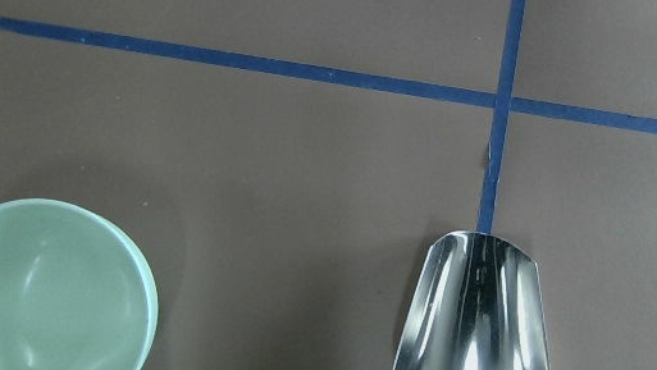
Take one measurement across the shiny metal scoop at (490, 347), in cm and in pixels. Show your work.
Real size: about 9.5 cm
Endpoints: (398, 347), (546, 347)
Size in pixels = 546 - 398 = 148 px
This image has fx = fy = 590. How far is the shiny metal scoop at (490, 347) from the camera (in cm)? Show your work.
Depth = focal length * real size / size in pixels = 590 * 9.5 / 148 = 37.9 cm
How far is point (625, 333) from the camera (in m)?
0.392
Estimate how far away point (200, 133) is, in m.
0.398
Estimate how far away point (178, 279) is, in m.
0.390
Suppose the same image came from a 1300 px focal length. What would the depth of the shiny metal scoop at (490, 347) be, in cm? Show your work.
Depth = focal length * real size / size in pixels = 1300 * 9.5 / 148 = 83.4 cm
